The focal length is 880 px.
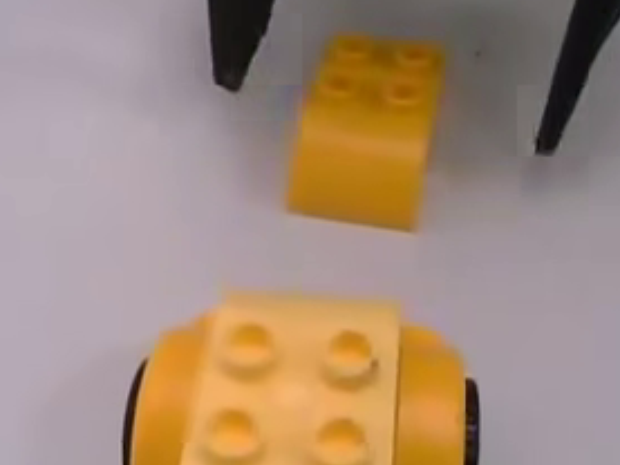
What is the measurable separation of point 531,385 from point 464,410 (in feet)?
0.145

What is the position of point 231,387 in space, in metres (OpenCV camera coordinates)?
(-0.012, 0.025, 0.138)

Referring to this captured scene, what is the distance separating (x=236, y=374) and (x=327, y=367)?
0.015 metres

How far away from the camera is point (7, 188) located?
226 mm

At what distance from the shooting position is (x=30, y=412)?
18.0 centimetres

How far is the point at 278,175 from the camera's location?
22.8cm

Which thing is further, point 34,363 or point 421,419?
point 34,363

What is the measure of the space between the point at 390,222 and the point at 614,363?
0.061 metres

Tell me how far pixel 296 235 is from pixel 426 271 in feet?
0.107

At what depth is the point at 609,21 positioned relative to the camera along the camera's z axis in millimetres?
194

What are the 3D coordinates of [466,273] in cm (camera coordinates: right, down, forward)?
(3.7, 1.0, 20.5)

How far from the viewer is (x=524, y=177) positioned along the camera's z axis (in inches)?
8.91

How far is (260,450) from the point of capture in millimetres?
130

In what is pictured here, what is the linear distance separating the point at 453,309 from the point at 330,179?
0.140 feet

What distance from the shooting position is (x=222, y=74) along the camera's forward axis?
0.733 feet

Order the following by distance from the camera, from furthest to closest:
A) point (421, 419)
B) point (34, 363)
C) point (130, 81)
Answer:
point (130, 81)
point (34, 363)
point (421, 419)

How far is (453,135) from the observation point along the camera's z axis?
0.781 feet

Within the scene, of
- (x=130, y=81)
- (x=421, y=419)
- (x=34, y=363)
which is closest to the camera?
(x=421, y=419)

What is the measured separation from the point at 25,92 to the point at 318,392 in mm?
158

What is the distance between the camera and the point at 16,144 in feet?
0.782

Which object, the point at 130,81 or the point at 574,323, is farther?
the point at 130,81

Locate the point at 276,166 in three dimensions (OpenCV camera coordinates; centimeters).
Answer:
(-0.9, -1.7, 23.0)
